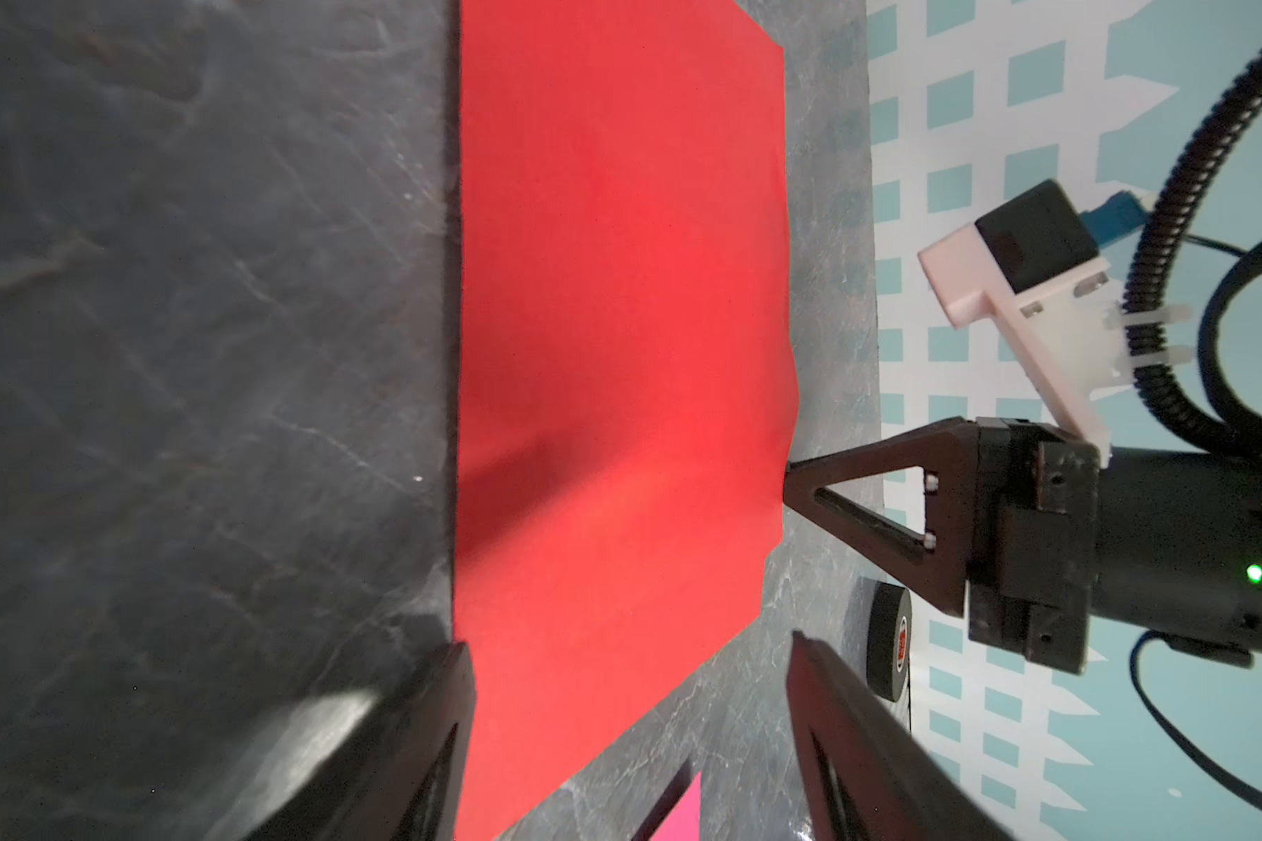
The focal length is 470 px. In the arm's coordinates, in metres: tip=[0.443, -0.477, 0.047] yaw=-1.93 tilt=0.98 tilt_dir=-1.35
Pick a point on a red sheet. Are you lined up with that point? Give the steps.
Red sheet: at (629, 372)
Spot straight below the gripper: (532, 634)
Offset right in the picture ≈ 0.033 m
Offset up in the picture ≈ 0.060 m
Picture right, in the arm's axes = (cos(yaw), sin(yaw)) = (cos(-1.93), sin(-1.93)) = (-0.352, -0.936)
Picture up, in the arm's axes = (-sin(yaw), cos(yaw)) = (0.936, -0.352)
Move = offset right * picture right + offset up * picture up = 0.033 * (-0.352, -0.936) + 0.060 * (0.936, -0.352) = (0.045, -0.052) m
Goal = tip + move = (0.443, -0.477) + (0.045, -0.052) = (0.488, -0.529) m
Distance to move = sqrt(0.045^2 + (-0.052)^2) = 0.069 m
Lined up (within 0.02 m)? 0.069 >= 0.02, so no
